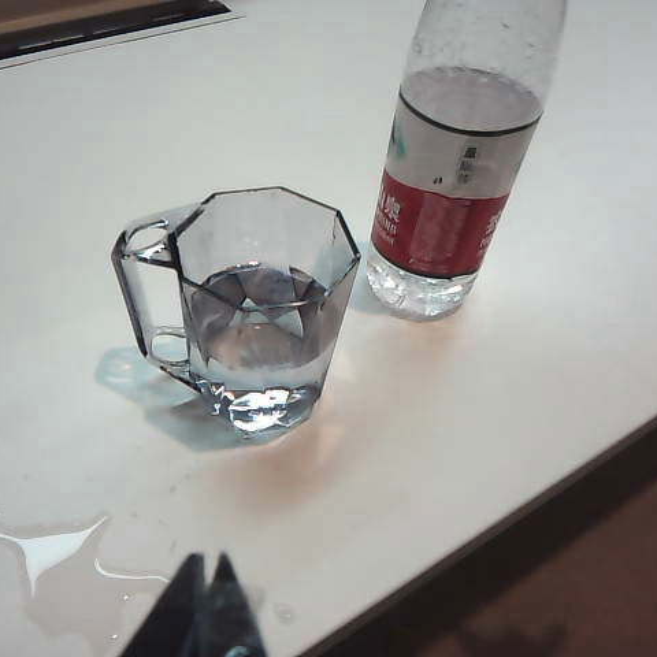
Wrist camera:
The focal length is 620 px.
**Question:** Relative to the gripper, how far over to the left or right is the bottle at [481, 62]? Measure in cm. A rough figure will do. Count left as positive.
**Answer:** -10

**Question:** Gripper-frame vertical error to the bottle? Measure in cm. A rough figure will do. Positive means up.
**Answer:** 5

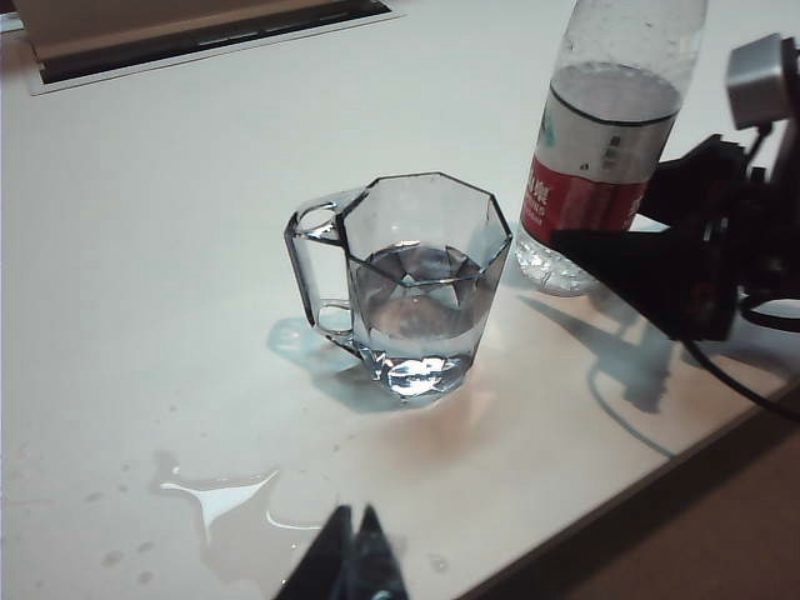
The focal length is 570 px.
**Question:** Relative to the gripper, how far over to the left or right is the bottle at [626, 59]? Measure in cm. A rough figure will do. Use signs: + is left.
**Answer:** -11

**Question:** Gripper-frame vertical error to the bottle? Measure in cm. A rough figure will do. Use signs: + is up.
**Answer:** 5

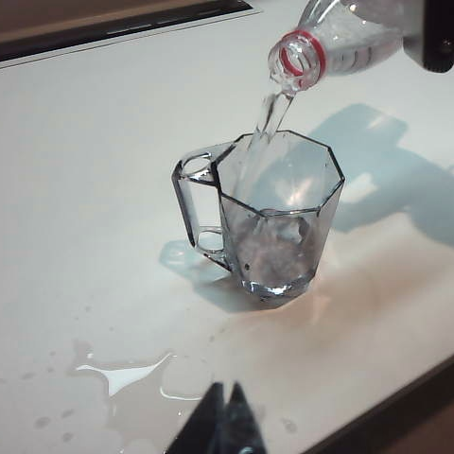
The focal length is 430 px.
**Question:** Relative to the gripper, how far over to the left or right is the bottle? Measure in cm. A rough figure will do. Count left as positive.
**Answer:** -5

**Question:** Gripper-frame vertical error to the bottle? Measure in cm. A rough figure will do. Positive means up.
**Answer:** 5

